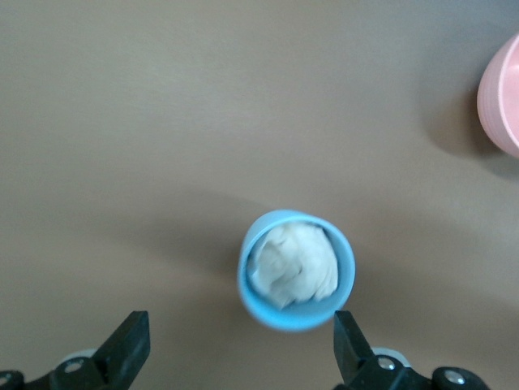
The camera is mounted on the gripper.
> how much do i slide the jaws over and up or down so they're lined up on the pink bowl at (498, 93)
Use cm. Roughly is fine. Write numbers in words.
right twenty-one centimetres, up fourteen centimetres
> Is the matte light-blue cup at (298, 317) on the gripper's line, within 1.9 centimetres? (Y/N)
N
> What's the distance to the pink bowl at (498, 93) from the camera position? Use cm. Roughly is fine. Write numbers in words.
twenty-six centimetres
